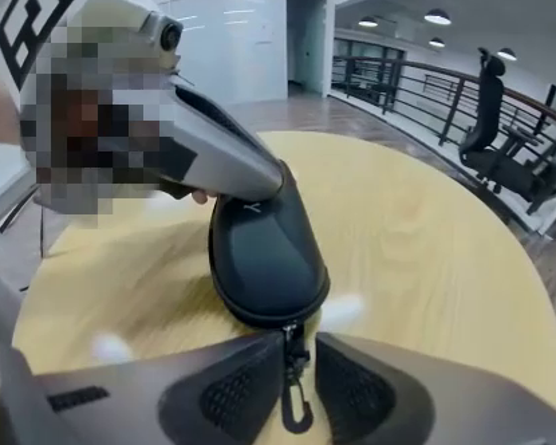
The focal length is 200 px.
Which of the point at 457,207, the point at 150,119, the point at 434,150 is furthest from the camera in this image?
the point at 434,150

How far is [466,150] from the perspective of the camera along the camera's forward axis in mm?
1056

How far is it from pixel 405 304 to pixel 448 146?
287.7cm

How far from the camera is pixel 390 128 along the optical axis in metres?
2.575

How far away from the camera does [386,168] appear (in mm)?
277

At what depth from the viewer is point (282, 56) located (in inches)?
143.18

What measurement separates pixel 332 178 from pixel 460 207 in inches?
6.88

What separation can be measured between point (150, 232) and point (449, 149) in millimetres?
2905

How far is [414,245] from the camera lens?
169mm

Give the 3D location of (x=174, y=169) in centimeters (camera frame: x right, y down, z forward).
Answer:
(-5.3, -2.7, 9.8)

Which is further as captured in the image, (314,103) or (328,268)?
(314,103)

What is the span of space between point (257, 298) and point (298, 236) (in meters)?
0.043

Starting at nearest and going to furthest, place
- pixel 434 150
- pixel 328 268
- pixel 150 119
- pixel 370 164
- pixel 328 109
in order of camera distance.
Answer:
1. pixel 150 119
2. pixel 328 268
3. pixel 370 164
4. pixel 434 150
5. pixel 328 109

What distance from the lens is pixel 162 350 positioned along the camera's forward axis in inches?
4.57

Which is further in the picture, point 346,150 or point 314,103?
point 314,103

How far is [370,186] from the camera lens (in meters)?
0.243

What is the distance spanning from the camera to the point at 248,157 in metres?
0.110

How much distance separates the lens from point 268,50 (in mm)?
3522

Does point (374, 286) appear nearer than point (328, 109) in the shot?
Yes

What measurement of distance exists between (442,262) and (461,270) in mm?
21

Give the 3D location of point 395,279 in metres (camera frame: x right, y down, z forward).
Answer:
(0.097, 0.047, 0.146)

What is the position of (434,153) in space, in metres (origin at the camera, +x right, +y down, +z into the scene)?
(1.816, -0.839, 1.928)

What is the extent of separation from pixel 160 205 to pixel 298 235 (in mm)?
205
